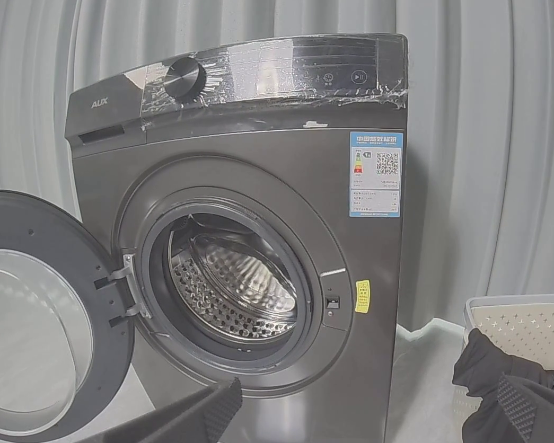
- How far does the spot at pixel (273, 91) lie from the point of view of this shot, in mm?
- 345mm from the camera.
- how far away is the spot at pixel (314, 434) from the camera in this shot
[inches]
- That's 20.1in.
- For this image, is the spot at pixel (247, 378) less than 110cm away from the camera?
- Yes.
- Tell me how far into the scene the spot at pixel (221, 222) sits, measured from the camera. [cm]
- The depth is 49.6cm.
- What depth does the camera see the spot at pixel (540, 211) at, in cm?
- Around 67.5cm.
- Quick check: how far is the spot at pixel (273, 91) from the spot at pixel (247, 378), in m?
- Approximately 0.504m.
